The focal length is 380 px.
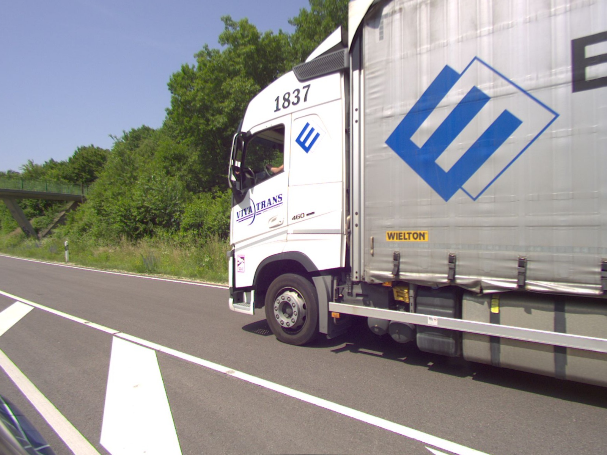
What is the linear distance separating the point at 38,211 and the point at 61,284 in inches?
1720

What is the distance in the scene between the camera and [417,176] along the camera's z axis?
381cm

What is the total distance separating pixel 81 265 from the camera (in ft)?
60.4

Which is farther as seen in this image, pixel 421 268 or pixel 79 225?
pixel 79 225

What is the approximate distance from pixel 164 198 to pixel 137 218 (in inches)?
104

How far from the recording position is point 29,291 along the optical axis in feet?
32.4

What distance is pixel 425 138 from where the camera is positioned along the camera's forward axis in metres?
3.74

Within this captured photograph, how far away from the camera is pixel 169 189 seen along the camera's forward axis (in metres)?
22.3

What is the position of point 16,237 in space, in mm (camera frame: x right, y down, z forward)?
(-31629, 1041, 42547)

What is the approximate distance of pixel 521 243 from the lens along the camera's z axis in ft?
10.7

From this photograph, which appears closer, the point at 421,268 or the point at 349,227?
the point at 421,268

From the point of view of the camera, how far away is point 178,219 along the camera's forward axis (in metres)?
21.5

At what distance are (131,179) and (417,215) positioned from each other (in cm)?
2527

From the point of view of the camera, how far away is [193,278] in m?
12.5

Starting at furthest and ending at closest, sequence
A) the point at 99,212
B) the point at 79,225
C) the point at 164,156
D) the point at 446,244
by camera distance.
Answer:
the point at 164,156 > the point at 79,225 > the point at 99,212 > the point at 446,244

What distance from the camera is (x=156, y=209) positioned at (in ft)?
80.8

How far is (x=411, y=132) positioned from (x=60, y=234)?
39138 millimetres

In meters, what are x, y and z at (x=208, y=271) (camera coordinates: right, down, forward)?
(-3.26, 1.48, 13.20)

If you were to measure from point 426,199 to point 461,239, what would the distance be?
1.66ft

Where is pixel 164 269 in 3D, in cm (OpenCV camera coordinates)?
(-538, 157, 1485)

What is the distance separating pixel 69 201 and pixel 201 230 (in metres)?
37.3

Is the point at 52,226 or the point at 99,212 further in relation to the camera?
the point at 52,226

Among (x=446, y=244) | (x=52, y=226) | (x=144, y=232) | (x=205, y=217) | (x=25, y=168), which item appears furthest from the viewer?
(x=25, y=168)
